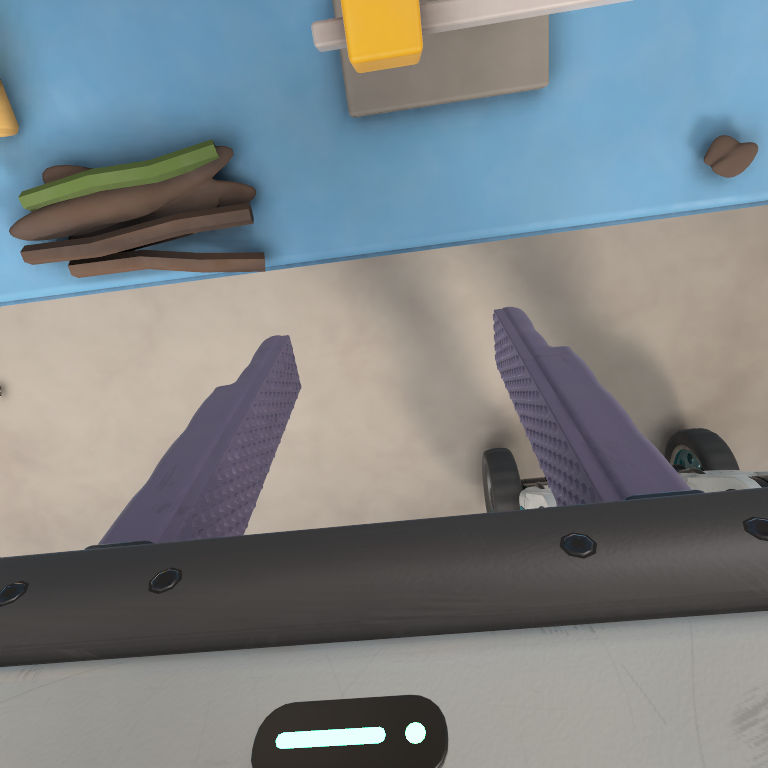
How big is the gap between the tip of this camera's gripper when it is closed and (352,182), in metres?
0.361

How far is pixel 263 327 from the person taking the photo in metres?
1.027

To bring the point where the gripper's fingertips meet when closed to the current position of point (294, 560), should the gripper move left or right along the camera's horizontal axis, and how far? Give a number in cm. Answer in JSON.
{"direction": "left", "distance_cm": 1.7}

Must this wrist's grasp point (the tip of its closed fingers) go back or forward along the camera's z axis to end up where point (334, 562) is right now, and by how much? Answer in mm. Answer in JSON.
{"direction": "back", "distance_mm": 135}

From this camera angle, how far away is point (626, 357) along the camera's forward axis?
103.4 cm

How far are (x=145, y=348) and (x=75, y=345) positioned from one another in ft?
0.473

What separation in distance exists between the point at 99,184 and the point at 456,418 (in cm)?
79.5

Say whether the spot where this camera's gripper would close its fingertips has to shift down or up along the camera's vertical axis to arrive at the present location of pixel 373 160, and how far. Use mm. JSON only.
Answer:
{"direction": "up", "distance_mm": 206}

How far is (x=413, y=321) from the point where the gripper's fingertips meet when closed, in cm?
81.5

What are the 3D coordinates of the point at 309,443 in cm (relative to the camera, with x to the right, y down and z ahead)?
(-16.5, 13.2, 114.0)

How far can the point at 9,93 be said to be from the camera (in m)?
0.488

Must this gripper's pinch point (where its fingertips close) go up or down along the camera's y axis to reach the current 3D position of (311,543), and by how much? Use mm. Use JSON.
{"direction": "down", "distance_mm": 38}

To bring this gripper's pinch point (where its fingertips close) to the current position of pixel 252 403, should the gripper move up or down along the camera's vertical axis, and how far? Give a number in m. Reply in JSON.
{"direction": "down", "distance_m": 0.020}

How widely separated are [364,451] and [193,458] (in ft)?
3.375

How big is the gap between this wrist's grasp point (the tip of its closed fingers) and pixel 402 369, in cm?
85.1

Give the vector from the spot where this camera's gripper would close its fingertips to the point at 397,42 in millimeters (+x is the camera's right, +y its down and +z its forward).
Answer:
(5, -210, 129)

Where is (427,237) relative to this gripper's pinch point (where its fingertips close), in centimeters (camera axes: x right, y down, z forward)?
(4.1, -13.9, 32.8)

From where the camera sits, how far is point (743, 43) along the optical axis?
0.457m

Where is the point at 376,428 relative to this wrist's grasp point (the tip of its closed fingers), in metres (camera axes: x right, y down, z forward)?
(-0.020, 0.111, 0.912)

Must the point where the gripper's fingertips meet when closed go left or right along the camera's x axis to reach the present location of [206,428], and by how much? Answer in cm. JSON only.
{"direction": "left", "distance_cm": 5.2}
